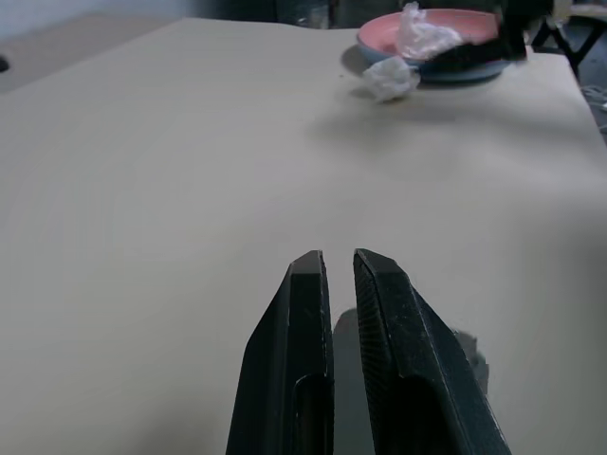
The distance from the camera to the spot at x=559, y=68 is 0.43m.
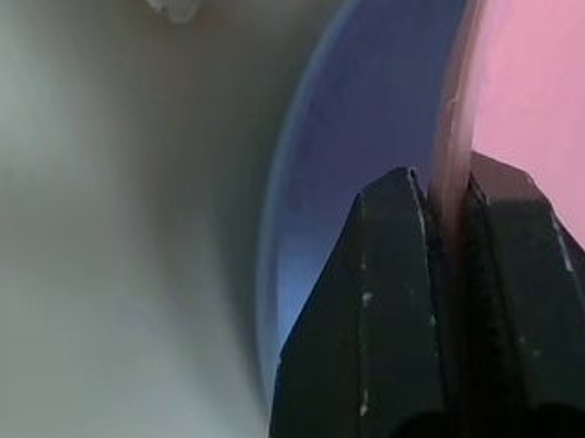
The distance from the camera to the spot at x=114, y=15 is 0.16m.
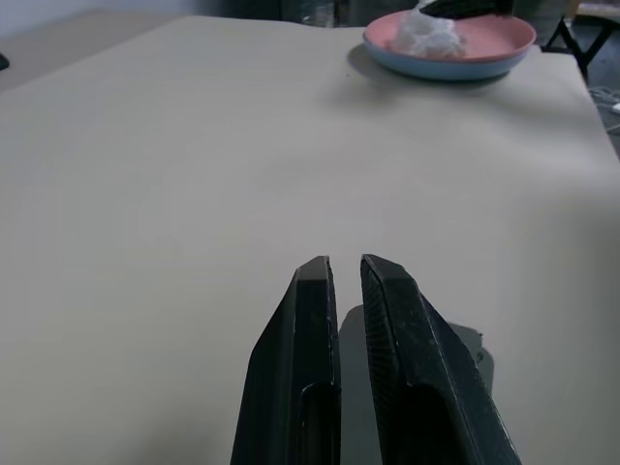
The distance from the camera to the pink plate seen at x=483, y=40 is 0.46m.
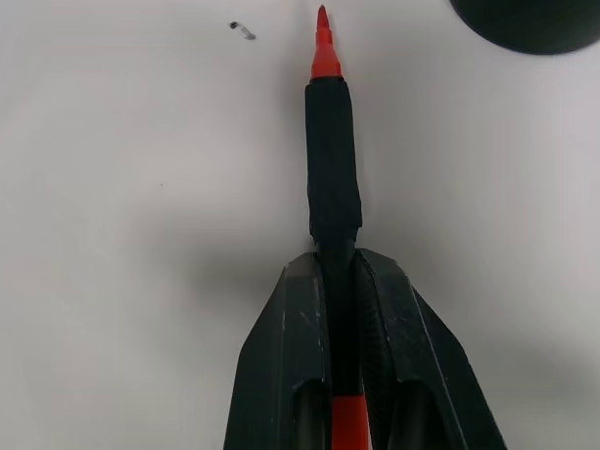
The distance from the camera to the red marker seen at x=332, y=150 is 0.10m.
